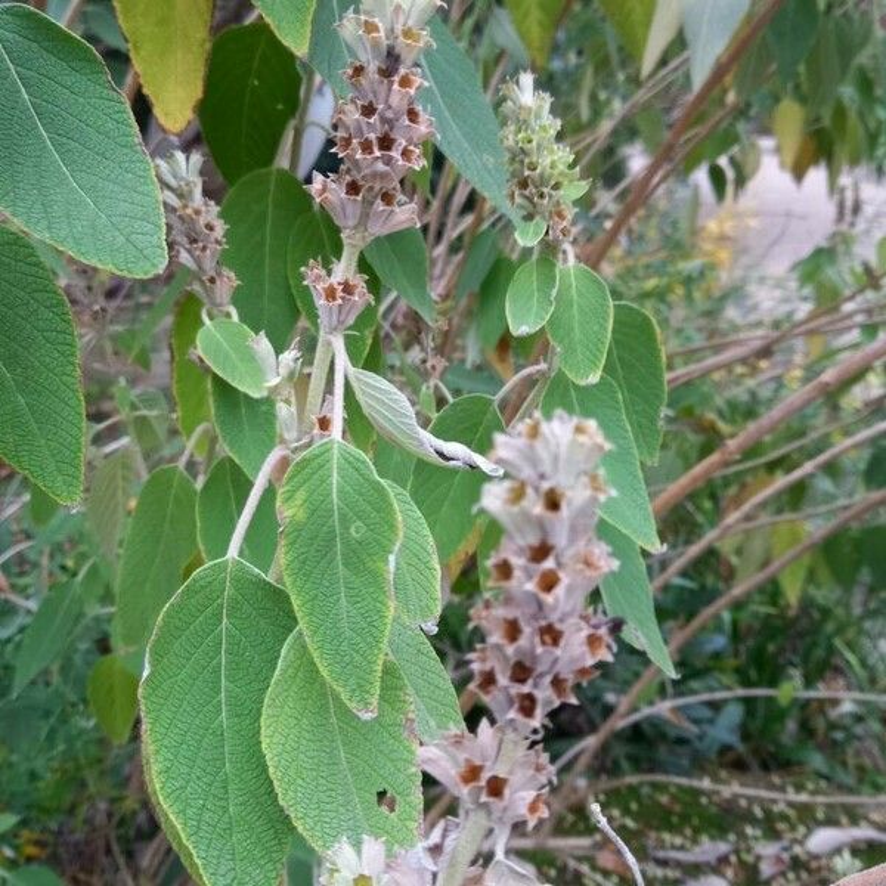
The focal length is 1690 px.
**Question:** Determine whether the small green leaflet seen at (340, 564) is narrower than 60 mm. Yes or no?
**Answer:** Yes.

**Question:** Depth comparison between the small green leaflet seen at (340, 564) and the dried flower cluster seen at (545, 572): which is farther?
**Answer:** The small green leaflet.

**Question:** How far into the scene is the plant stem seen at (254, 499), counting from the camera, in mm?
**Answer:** Approximately 468 mm.

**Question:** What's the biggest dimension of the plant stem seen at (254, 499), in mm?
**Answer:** Approximately 34 mm.

